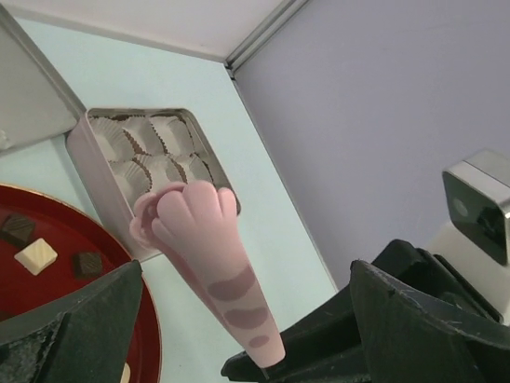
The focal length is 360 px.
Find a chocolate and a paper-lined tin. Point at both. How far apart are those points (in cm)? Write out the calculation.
Chocolate: at (17, 228), depth ≈ 34.3 cm
Paper-lined tin: at (128, 153), depth ≈ 46.0 cm
Gap in the image plane ≈ 11.7 cm
Depth gap = 46.0 - 34.3 = 11.7 cm
Straight-line distance = √(gap in the image plane² + depth gap²) = √(11.7² + 11.7²) = 16.5 cm
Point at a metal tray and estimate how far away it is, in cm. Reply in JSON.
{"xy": [10, 102], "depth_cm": 40.9}
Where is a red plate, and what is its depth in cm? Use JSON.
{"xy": [2, 291], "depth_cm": 32.7}
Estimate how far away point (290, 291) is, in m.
0.635
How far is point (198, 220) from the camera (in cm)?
13.2
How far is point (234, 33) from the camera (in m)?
0.759
